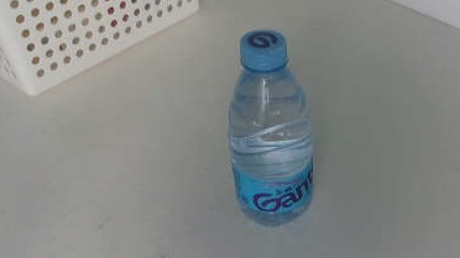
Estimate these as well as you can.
how wide would u say the bottle located at [271, 138] is
(Unit: meters) Digits only.

0.060

What width must the gripper clear to close on the blue cap located at [264, 43]? (Unit: meters) Digits only.

0.030

distance camera the bottle located at [271, 138]
(Unit: meters) Digits only.

0.399

I'm wondering how far the blue cap located at [264, 43] is from the bottle located at [271, 138]. (Unit: meters) Digits only.

0.069

